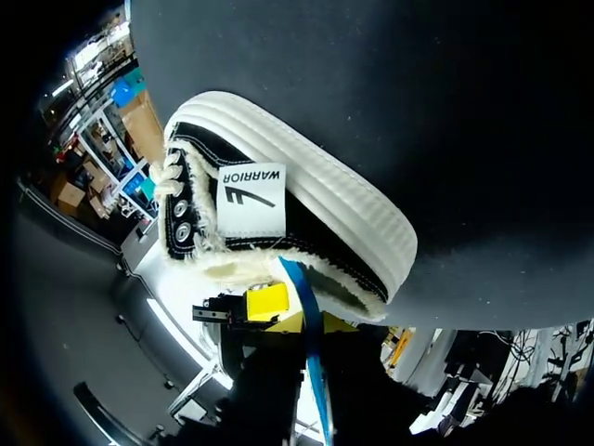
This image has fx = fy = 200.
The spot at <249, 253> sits 0.086 metres from the camera.
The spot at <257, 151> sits 0.097 metres from the camera.
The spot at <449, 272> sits 0.098 metres from the camera.
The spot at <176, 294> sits 2.820 metres from the camera.
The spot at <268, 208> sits 0.090 metres from the camera.
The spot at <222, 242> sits 0.088 metres from the camera.
